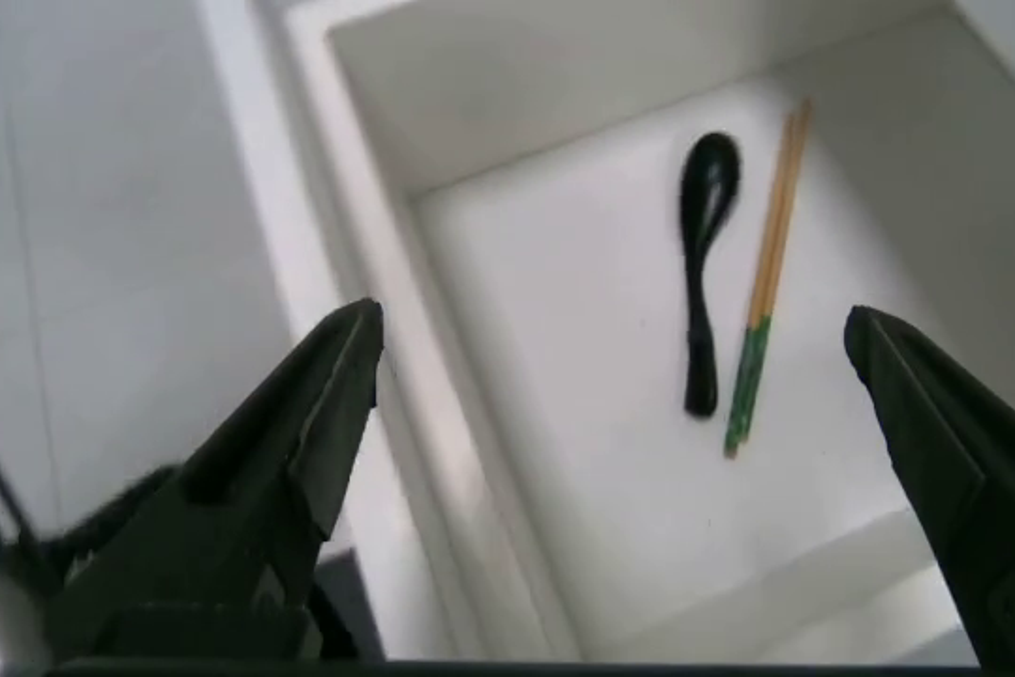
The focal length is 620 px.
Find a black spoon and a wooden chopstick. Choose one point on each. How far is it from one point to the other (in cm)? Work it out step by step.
Black spoon: pixel (715, 162), depth: about 36.6 cm
Wooden chopstick: pixel (773, 245), depth: about 37.9 cm
Gap across the image: about 6.1 cm
Depth gap = 37.9 - 36.6 = 1.3 cm
Total distance = sqrt(gap across the image^2 + depth gap^2) = sqrt(6.1^2 + 1.3^2) = 6.2 cm
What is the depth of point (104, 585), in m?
0.065
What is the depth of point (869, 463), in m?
0.332
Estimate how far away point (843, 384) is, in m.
0.348
